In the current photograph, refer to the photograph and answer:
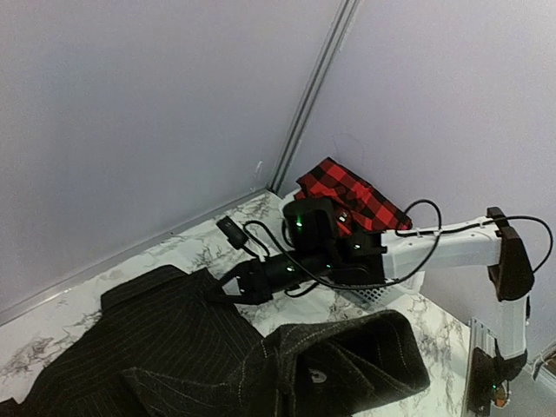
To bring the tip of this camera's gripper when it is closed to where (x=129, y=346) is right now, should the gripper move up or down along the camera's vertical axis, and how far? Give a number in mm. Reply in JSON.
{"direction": "down", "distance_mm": 137}

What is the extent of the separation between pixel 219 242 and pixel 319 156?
38.5 centimetres

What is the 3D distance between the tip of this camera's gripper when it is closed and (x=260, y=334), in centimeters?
40.5

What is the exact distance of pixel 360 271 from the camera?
0.395 meters

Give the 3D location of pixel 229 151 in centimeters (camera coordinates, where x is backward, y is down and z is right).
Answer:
(-63.0, -13.8, -11.8)

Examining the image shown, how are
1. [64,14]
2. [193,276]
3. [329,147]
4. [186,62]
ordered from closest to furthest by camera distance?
[64,14] < [186,62] < [193,276] < [329,147]

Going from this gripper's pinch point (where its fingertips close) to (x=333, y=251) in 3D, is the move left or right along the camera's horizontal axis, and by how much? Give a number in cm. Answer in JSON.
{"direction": "right", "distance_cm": 7.0}

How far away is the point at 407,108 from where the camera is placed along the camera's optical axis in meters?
0.639

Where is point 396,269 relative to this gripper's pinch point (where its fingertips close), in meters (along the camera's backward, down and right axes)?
(-0.299, 0.026, 0.160)

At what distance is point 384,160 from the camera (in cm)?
71.6

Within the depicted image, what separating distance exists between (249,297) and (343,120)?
1.751 feet

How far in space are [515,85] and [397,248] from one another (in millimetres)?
503

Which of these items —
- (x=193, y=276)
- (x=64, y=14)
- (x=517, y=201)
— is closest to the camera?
(x=64, y=14)

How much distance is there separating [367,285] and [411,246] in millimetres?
84

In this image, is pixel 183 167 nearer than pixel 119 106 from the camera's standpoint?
No

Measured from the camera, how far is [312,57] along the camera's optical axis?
663 millimetres

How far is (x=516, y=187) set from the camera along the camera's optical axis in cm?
54.1

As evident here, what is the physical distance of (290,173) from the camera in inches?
34.87

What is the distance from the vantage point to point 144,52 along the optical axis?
1.057 feet

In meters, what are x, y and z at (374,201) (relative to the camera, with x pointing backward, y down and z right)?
(-0.715, -0.031, 0.230)

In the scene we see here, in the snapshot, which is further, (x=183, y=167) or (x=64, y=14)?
(x=183, y=167)

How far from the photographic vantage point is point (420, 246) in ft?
1.228

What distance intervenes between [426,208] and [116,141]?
0.695 metres

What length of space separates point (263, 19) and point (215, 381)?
0.607 metres

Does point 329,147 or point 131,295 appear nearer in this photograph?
point 131,295

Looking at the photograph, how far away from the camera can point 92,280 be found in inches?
16.68

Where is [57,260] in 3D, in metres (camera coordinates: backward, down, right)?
(-0.375, 0.074, -0.366)
